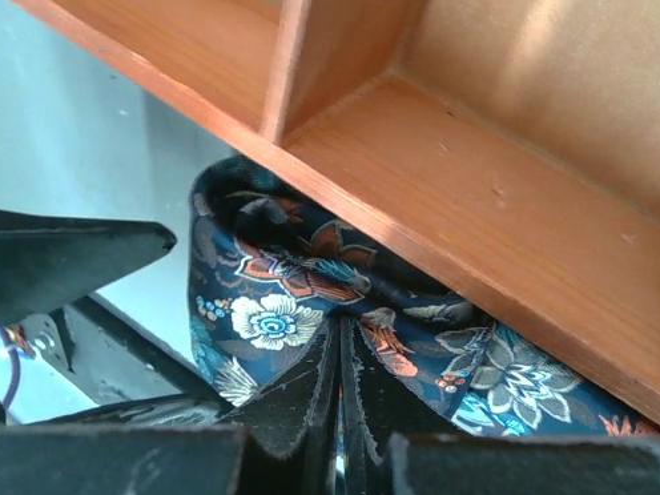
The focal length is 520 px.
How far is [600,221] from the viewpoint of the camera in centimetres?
10.4

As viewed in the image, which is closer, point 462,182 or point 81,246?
point 462,182

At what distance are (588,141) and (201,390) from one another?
10.70 inches

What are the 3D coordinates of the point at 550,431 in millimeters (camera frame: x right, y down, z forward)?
(62, 52, 143)

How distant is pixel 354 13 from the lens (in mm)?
92

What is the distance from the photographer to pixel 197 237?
145mm

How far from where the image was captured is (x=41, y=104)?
23.2 centimetres

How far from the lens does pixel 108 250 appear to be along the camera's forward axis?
181 mm

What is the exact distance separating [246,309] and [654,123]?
4.18 inches

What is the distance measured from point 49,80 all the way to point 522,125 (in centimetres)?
19.3

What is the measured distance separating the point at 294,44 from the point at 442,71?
4.9cm

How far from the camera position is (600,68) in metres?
0.100

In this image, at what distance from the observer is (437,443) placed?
33 millimetres

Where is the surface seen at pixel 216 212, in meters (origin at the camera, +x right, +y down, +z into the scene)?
(-0.030, -0.009, 0.141)

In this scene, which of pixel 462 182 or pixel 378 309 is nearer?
pixel 462 182

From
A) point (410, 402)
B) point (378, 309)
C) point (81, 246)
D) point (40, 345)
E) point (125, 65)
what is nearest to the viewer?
point (410, 402)

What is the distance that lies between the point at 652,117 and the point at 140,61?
10.2 centimetres

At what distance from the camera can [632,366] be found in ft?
0.261

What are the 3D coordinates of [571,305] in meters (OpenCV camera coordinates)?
(0.041, 0.010, 0.086)

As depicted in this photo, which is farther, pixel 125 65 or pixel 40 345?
pixel 40 345

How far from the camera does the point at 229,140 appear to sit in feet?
0.335

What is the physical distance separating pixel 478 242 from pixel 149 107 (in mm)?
144

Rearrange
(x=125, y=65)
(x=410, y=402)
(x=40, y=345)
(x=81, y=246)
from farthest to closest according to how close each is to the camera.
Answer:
1. (x=40, y=345)
2. (x=81, y=246)
3. (x=125, y=65)
4. (x=410, y=402)
